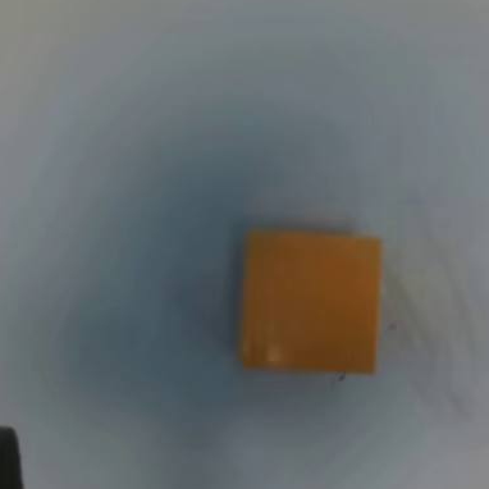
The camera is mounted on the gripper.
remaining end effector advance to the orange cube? 0.100 meters
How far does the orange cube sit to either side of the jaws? right 0.015 meters
